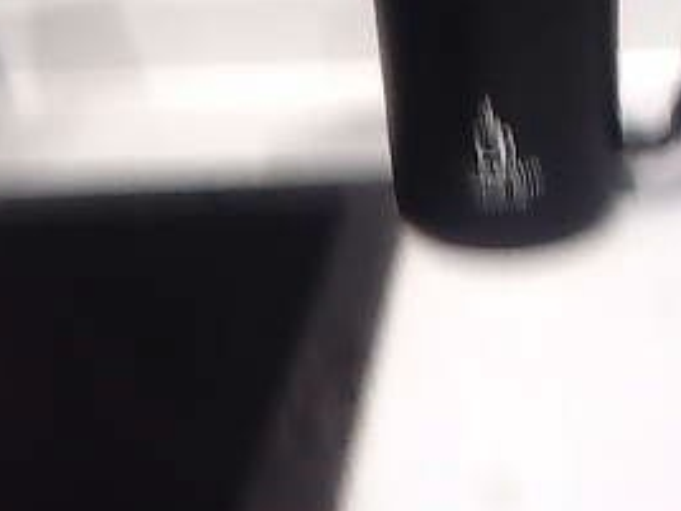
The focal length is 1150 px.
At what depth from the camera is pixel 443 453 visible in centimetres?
31.3

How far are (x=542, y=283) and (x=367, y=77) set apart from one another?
20.6cm

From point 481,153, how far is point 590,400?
0.097 meters

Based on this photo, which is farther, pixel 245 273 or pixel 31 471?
pixel 245 273

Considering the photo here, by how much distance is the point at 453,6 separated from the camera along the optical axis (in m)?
0.360

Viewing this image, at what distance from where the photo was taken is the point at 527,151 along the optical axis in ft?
1.249

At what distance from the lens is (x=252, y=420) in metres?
0.340

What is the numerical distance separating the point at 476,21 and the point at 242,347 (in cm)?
12.9

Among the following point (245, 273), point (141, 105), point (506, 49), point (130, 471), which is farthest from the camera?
point (141, 105)

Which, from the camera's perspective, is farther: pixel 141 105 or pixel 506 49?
pixel 141 105

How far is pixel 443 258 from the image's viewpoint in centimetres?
40.0

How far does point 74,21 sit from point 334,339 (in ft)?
0.956

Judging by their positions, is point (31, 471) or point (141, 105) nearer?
point (31, 471)

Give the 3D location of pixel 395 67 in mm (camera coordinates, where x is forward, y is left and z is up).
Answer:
(392, -19, 64)

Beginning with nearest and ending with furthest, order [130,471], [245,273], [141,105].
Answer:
[130,471], [245,273], [141,105]

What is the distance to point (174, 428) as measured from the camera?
0.349 m

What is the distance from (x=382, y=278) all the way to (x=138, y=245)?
0.125 metres

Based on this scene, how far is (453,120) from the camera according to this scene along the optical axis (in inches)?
14.96

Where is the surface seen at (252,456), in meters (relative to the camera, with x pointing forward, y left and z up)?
(0.322, 0.023, -0.054)

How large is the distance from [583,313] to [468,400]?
54 millimetres

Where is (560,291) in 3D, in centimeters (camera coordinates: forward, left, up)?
(37.3, -7.1, -1.2)

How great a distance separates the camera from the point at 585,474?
0.979 feet

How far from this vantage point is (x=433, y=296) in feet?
1.247
